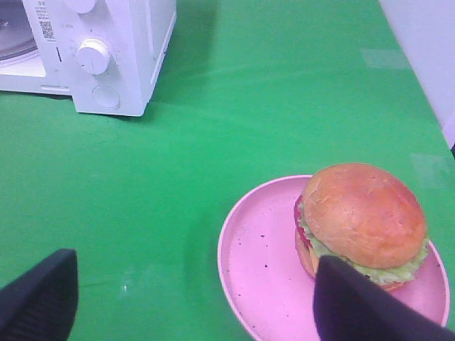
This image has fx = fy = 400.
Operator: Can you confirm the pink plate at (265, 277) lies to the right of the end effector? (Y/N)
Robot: Y.
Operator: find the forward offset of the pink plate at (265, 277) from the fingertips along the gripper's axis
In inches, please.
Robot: 9.3 in.
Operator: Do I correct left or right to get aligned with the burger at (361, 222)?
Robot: Right.
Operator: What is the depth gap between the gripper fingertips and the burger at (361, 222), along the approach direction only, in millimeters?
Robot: 202 mm.
